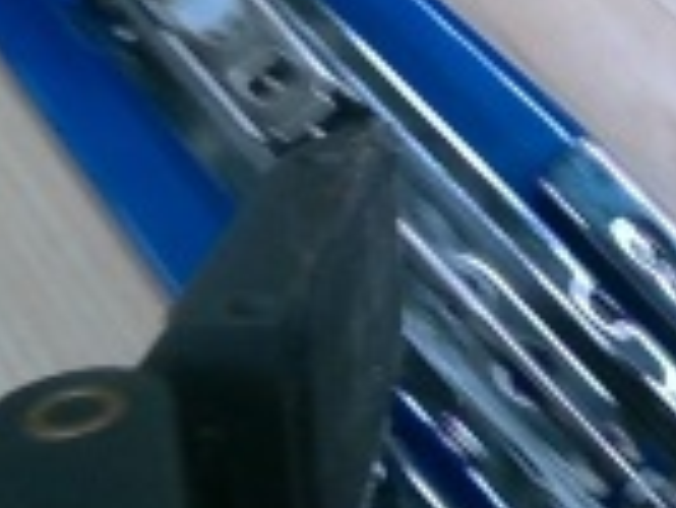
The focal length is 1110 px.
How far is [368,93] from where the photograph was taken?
0.469 ft

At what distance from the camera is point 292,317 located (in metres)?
0.071

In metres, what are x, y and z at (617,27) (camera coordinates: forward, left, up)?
(0.159, -0.041, 0.034)

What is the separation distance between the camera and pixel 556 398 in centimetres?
13.6

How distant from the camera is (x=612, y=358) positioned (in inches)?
5.32

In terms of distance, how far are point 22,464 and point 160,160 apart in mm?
90

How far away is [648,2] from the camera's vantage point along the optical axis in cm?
15.8

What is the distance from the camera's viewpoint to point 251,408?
0.233ft

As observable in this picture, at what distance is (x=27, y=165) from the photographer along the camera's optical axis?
0.174 m

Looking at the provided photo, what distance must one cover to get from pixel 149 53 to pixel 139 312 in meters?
0.040

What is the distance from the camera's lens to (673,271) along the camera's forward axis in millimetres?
136

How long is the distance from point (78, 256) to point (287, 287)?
102 mm

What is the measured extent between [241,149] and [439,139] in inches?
0.99

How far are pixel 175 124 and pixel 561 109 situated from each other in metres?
0.050

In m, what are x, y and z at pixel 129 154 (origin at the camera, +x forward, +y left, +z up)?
(0.157, 0.027, 0.014)

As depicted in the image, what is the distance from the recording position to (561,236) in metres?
0.139

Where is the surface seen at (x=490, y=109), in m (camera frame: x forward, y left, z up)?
(0.146, -0.020, 0.019)
